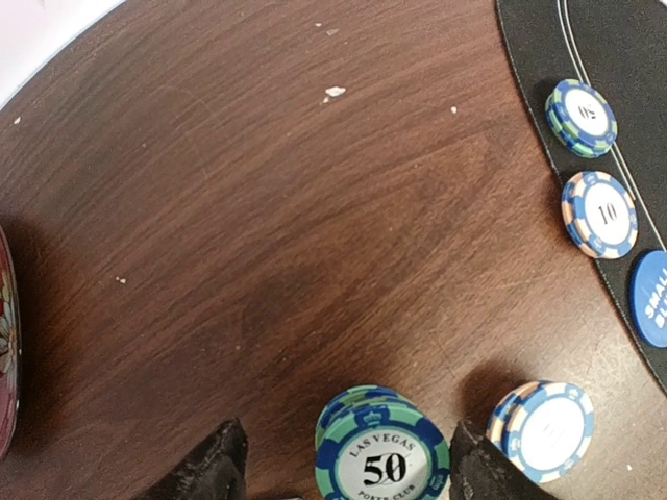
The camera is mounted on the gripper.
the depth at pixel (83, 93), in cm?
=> 15.2
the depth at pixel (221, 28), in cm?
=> 15.7
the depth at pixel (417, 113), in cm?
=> 14.5
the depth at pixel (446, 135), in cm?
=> 14.3
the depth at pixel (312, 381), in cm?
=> 12.6
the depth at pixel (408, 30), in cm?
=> 15.5
